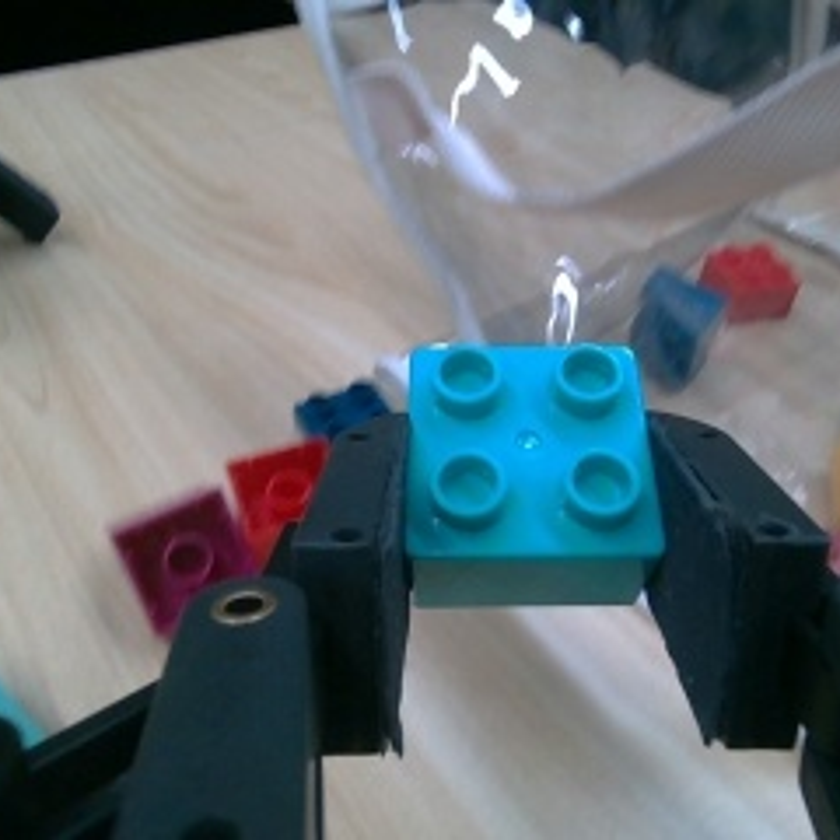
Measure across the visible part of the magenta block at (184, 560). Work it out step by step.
Real size ≈ 3.1 cm
Edge pixels: (133, 586), (239, 533)
Size in the image = √((239 - 133)² + (586 - 533)²) = 119 px
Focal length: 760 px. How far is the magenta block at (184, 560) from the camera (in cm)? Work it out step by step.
Depth = focal length × real size / size in the image = 760 × 3.1 / 119 = 19.8 cm
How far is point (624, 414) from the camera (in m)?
0.103
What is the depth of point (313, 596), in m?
0.072
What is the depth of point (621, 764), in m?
0.198
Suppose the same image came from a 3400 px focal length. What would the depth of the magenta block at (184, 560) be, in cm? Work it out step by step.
Depth = focal length × real size / size in the image = 3400 × 3.1 / 119 = 88.6 cm
